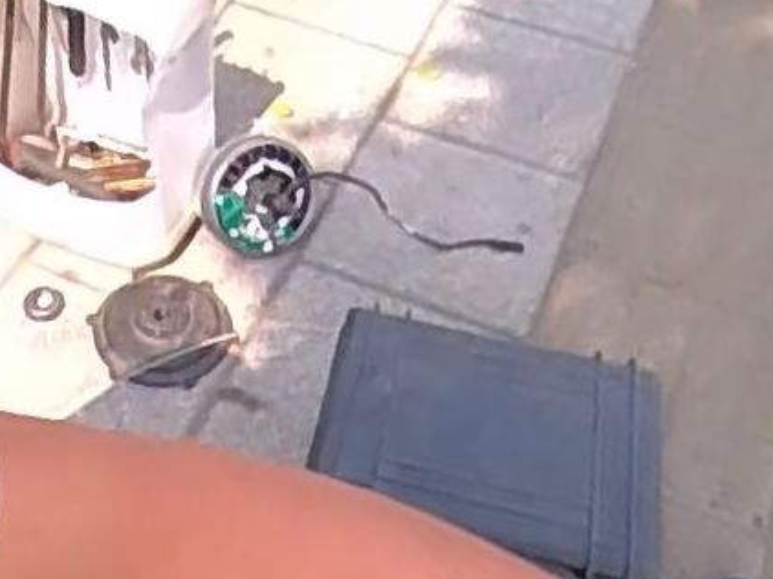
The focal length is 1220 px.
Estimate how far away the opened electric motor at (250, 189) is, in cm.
123.4
